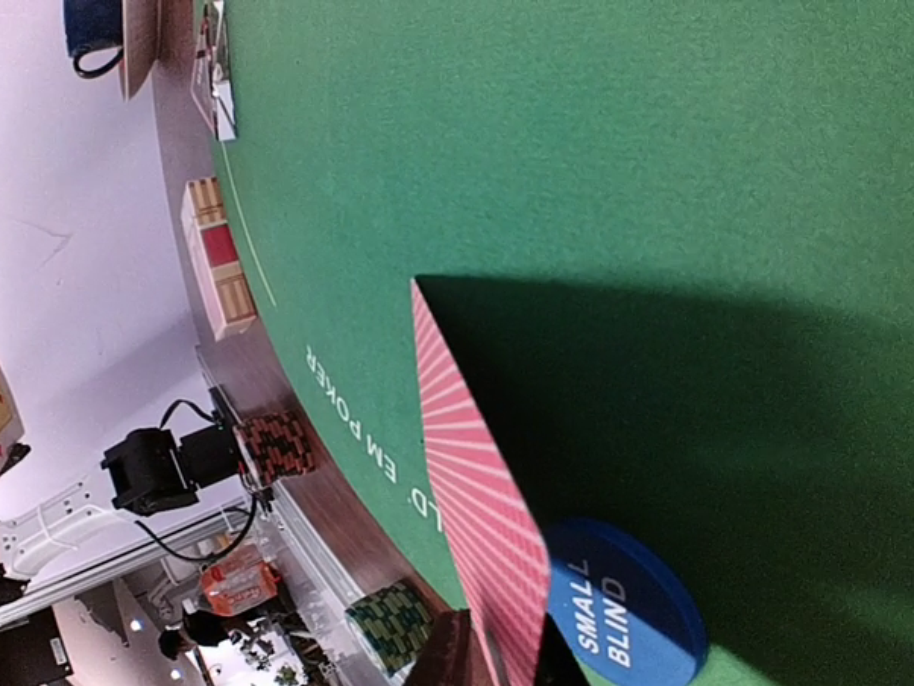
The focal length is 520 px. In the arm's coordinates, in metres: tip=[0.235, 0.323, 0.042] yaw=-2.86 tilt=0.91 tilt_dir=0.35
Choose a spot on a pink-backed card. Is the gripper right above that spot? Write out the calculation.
Pink-backed card: pixel (503, 607)
Going straight down, the gripper lands at: (574, 581)
Error right in the image ≈ 0.005 m, ignoring height (the point only appears left of the landing spot because of the viewpoint)
Error up in the image ≈ 0.016 m, ignoring height (the point only appears below the landing spot because of the viewpoint)
Image right, in the arm's axes = (cos(yaw), sin(yaw)) = (cos(-2.86), sin(-2.86)) = (-0.961, -0.278)
Image up, in the arm's axes = (-sin(yaw), cos(yaw)) = (0.278, -0.961)
Move = error right × image right + error up × image up = 0.005 × (-0.961, -0.278) + 0.016 × (0.278, -0.961) = (0.000, -0.017) m
New position = tip + move = (0.235, 0.323) + (0.000, -0.017) = (0.235, 0.306) m
Distance to move = √(0.000² + (-0.017)²) = 0.017 m
Lined up (within 0.02 m)? 0.017 < 0.02, so yes
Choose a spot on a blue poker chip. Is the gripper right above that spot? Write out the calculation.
Blue poker chip: pixel (627, 618)
Going straight down, the gripper lands at: (574, 581)
Error right in the image ≈ 0.015 m
Error up in the image ≈ 0.000 m
Image right, in the arm's axes = (cos(yaw), sin(yaw)) = (cos(-2.86), sin(-2.86)) = (-0.961, -0.278)
Image up, in the arm's axes = (-sin(yaw), cos(yaw)) = (0.278, -0.961)
Move = error right × image right + error up × image up = 0.015 × (-0.961, -0.278) + 0.000 × (0.278, -0.961) = (-0.014, -0.004) m
New position = tip + move = (0.235, 0.323) + (-0.014, -0.004) = (0.221, 0.319) m
Distance to move = √((-0.014)² + (-0.004)²) = 0.015 m
Lined up (within 0.02 m)? 0.015 < 0.02, so yes
